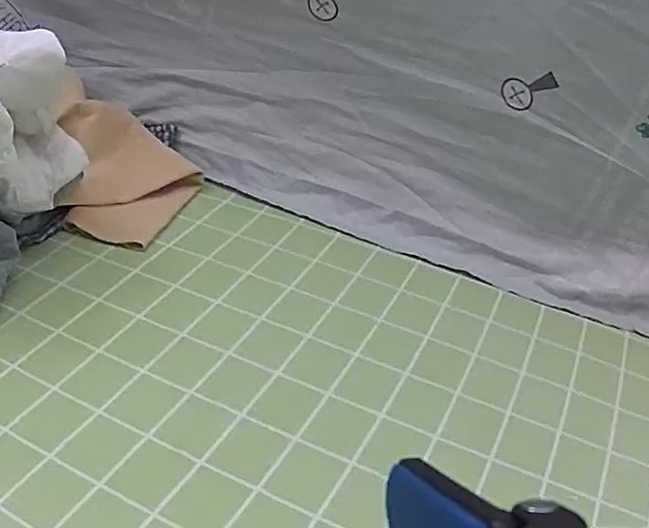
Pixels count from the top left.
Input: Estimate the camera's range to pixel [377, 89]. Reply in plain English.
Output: That's 24.3 inches.
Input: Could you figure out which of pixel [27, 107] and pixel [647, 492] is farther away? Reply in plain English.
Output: I think pixel [27, 107].
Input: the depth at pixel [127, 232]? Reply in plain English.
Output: 23.2 inches or so.
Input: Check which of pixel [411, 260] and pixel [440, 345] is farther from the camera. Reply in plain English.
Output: Pixel [411, 260] is further away.
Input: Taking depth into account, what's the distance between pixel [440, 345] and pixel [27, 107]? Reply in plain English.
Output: Estimated: 13.7 inches.
